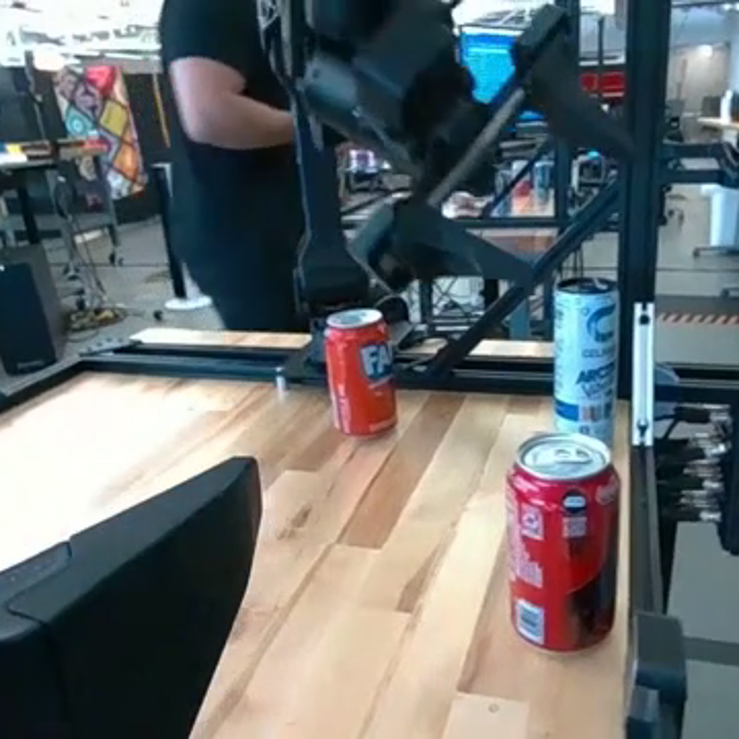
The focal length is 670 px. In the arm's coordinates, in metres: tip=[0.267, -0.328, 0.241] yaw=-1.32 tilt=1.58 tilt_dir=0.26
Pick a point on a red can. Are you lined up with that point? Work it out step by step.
Red can: pixel (561, 475)
Spot straight below the gripper: below the image
Error right in the image ≈ 0.047 m
Error up in the image ≈ 0.229 m
Image right, in the arm's axes = (cos(yaw), sin(yaw)) = (cos(-1.32), sin(-1.32)) = (0.248, -0.969)
Image up, in the arm's axes = (-sin(yaw), cos(yaw)) = (0.969, 0.248)
Move = error right × image right + error up × image up = 0.047 × (0.248, -0.969) + 0.229 × (0.969, 0.248) = (0.234, 0.011) m
Target = tip + move = (0.267, -0.328) + (0.234, 0.011) = (0.501, -0.317) m
Length of the move = √(0.234² + 0.011²) = 0.234 m
Lined up (within 0.02 m)? 0.234 ≥ 0.02, so no
